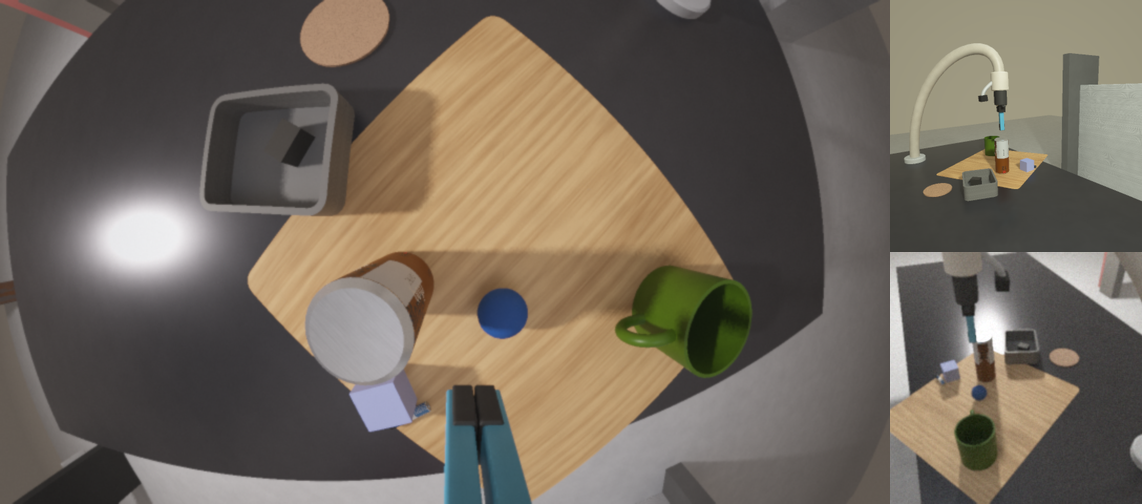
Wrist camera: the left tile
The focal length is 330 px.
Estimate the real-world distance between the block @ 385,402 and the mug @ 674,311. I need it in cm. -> 23.4
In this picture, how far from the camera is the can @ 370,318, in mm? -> 141
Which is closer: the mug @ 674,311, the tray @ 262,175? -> mug
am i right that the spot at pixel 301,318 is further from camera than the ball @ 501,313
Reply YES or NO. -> YES.
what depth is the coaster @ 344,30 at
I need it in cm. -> 25.3
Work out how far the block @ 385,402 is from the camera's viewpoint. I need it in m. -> 0.245
